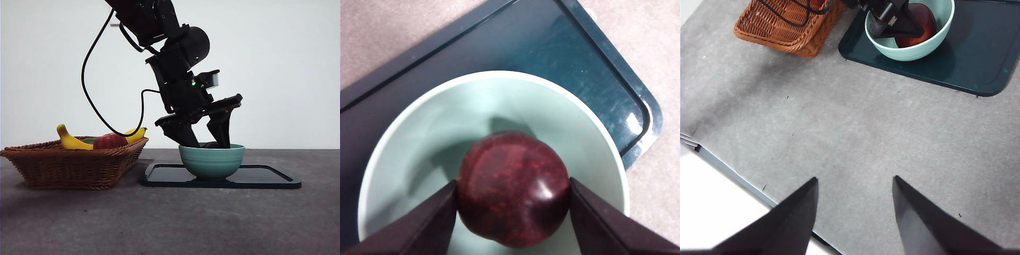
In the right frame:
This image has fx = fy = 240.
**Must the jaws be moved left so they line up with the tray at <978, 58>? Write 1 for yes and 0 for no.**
0

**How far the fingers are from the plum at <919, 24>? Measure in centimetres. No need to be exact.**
about 27 cm

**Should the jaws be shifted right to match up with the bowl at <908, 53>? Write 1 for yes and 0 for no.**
1

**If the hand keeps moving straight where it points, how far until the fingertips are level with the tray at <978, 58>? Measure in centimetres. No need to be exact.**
about 23 cm

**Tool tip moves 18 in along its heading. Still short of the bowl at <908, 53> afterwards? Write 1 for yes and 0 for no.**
0

